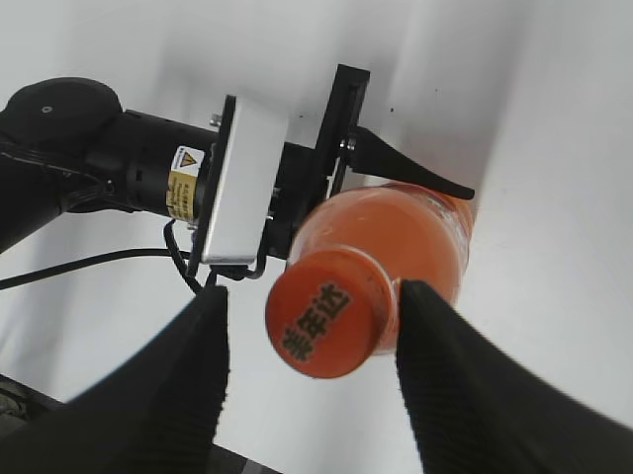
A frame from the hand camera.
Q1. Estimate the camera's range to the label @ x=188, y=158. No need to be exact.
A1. 12 inches.

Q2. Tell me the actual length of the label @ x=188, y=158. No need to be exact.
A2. 2 inches.

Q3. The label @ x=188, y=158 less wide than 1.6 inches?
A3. Yes.

